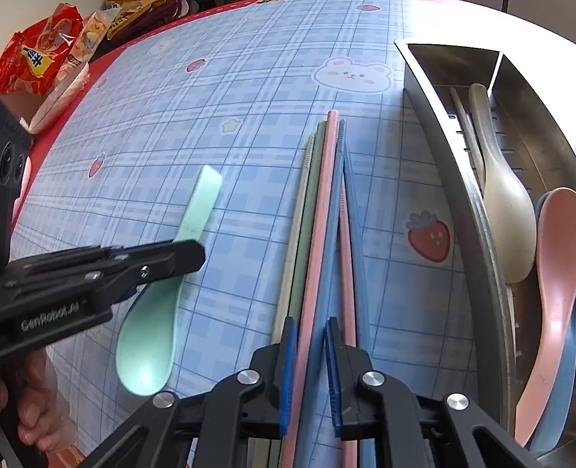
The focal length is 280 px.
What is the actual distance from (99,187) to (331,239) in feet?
0.77

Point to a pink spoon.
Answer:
[555,279]

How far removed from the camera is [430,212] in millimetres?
140

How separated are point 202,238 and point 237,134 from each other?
0.280 feet

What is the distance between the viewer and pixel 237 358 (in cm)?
13.6

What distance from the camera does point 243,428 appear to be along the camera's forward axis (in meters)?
0.06

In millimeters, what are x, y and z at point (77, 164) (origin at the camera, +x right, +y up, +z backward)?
(-268, 93, -271)

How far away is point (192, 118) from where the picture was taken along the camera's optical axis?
225 millimetres

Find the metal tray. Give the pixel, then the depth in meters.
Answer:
(460,206), 0.116 meters

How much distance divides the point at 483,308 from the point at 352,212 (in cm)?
8.4

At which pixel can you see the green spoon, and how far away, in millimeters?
(151, 315), 149 millimeters

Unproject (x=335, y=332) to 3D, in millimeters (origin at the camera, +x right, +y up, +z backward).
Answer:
(18, -39, -104)

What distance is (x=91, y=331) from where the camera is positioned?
0.17 meters

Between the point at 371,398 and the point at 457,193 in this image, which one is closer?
the point at 371,398

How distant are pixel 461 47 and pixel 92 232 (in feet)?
1.11

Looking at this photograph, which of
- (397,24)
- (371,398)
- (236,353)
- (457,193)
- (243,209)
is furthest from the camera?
(397,24)

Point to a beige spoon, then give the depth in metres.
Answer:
[503, 206], 0.108 metres

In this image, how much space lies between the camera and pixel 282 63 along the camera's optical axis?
22.8 cm

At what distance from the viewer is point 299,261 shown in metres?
0.14

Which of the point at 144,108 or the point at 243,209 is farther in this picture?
the point at 144,108

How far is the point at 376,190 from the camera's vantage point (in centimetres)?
15.4
